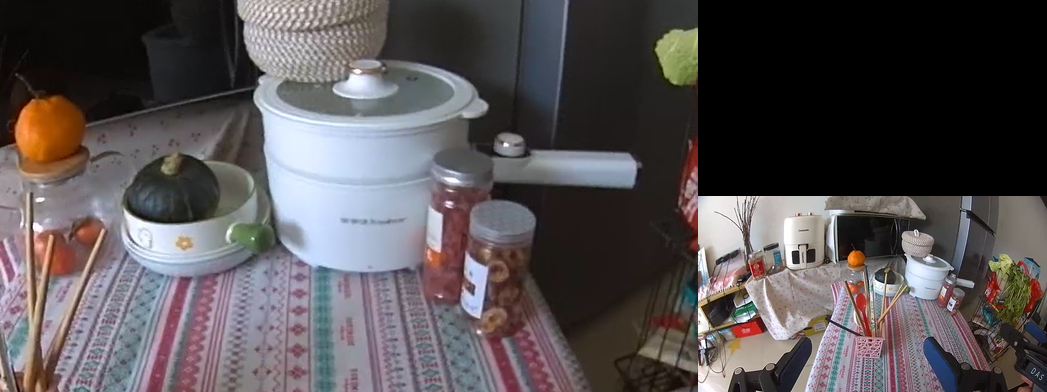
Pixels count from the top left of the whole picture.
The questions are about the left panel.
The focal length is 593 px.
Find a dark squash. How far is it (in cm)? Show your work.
Pixel: (172, 188)
Opposite edges: (126, 188), (220, 188)
Span in the image = 220 - 126 = 94 px
True span ≈ 10.6 cm
Depth = focal length · true span / span in the image = 593 · 10.6 / 94 = 66.9 cm
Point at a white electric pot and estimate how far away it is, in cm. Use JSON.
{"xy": [365, 179], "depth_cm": 57.1}
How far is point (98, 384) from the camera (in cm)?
49.9
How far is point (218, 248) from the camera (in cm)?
62.1
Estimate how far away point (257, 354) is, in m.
0.539
